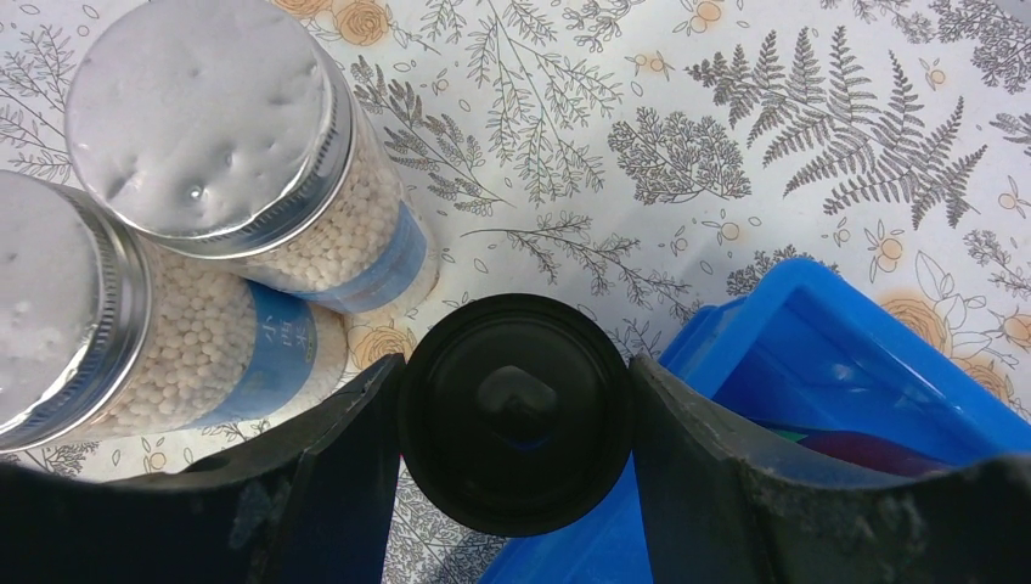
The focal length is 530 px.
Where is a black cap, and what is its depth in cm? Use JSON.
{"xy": [517, 413], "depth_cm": 12.5}
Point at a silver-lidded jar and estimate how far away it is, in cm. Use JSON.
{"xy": [230, 158], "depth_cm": 10.7}
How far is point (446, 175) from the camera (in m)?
0.263
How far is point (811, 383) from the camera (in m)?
0.220
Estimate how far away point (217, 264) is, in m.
0.143
